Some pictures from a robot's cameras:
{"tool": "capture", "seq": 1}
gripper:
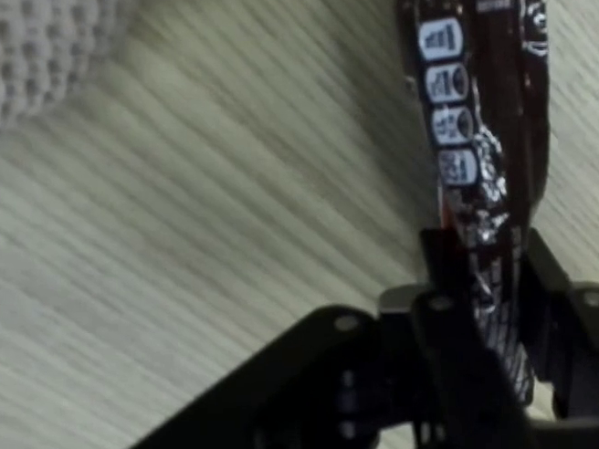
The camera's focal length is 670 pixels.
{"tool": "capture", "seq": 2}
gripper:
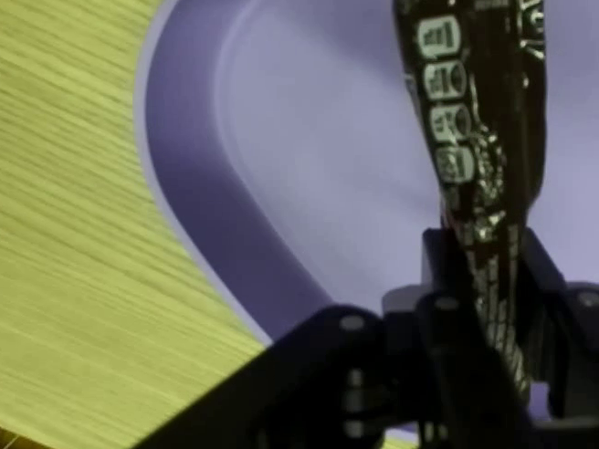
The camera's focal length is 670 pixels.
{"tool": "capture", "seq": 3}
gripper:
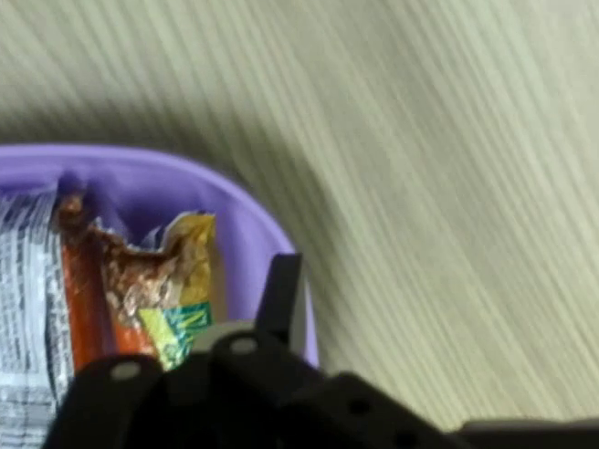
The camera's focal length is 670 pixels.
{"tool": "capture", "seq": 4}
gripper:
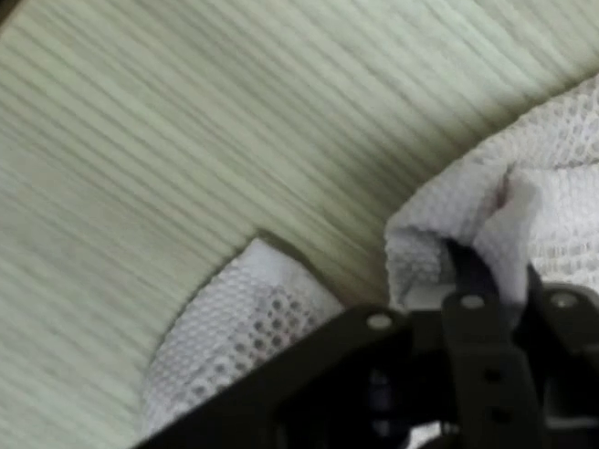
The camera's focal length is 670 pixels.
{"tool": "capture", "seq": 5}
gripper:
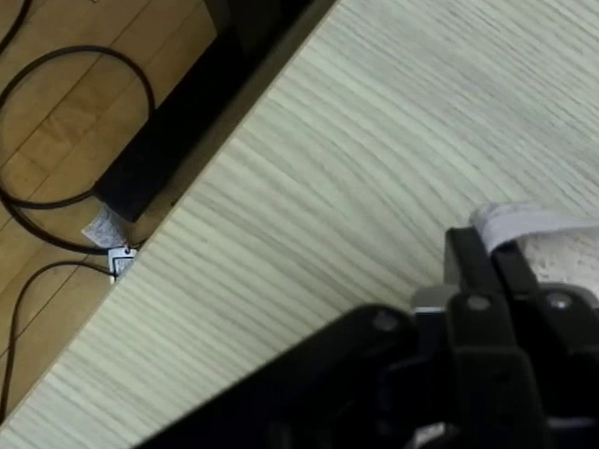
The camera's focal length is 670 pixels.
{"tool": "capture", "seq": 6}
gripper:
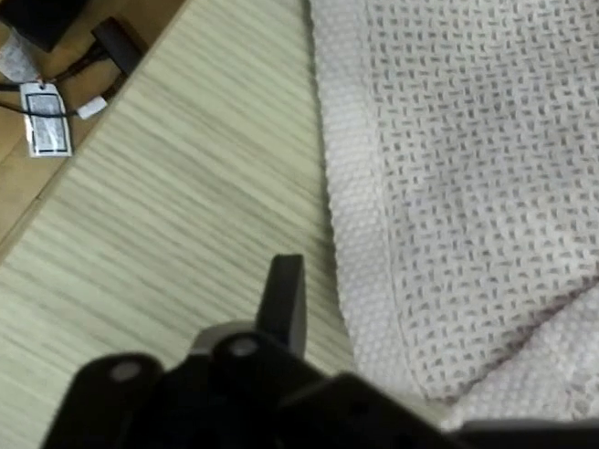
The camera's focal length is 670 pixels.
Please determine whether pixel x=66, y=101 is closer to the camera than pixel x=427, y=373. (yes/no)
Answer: No
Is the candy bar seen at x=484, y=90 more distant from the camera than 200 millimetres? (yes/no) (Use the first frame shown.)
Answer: No
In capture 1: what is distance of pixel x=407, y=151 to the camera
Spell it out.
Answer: One hundred sixty-seven millimetres
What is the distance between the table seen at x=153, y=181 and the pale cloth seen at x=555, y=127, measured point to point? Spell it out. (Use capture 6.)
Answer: One hundred twenty-four millimetres
